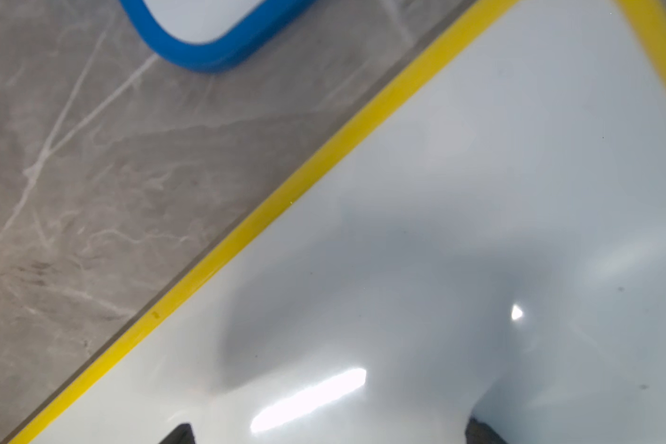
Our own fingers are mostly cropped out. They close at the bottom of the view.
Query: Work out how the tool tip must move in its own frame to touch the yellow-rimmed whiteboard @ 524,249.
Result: Right: 5.1 centimetres, up: 5.3 centimetres and forward: 1.6 centimetres
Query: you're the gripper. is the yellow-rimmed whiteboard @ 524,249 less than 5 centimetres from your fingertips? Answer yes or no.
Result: No
